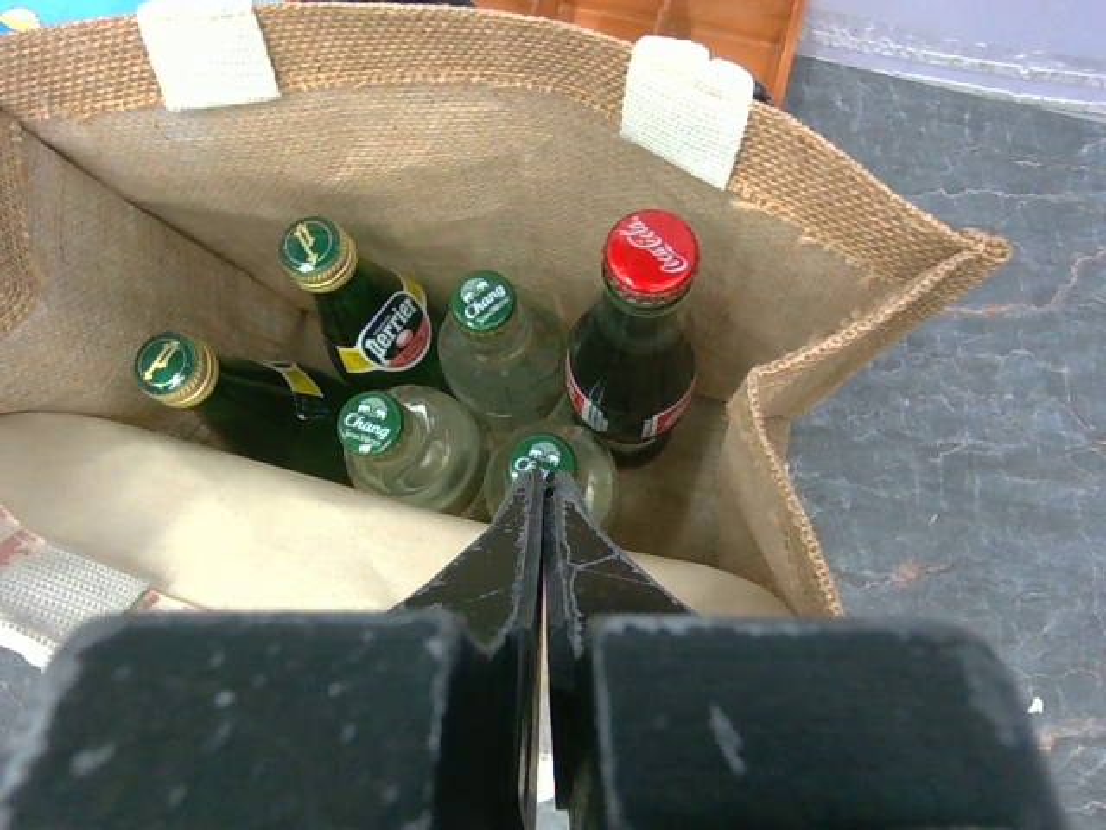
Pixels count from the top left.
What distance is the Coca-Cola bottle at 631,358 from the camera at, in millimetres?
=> Around 241 millimetres.
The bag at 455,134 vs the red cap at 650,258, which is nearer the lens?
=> the red cap
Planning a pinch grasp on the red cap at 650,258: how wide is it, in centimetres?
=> 2.6 centimetres or so.
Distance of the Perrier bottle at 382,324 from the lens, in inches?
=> Roughly 12.1 inches.
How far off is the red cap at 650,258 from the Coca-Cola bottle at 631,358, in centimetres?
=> It's about 5.9 centimetres.
